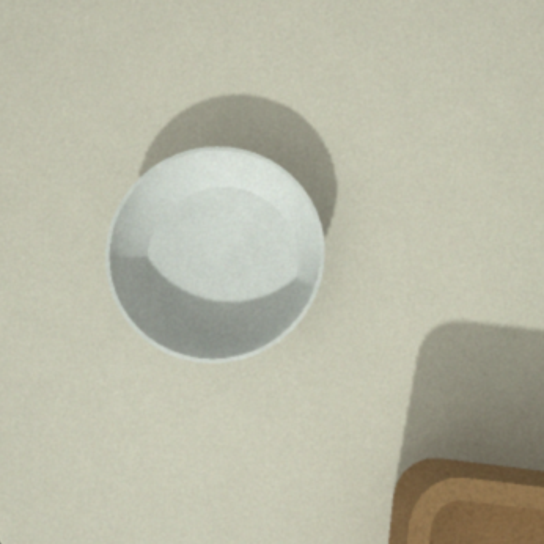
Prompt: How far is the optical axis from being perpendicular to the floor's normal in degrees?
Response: 81

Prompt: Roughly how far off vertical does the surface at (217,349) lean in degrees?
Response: 24

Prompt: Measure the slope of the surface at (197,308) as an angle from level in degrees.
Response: 0

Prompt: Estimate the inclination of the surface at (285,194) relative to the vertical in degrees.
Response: 25

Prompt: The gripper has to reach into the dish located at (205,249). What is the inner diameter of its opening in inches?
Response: 3.0

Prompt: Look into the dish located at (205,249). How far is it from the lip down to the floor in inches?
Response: 0.7

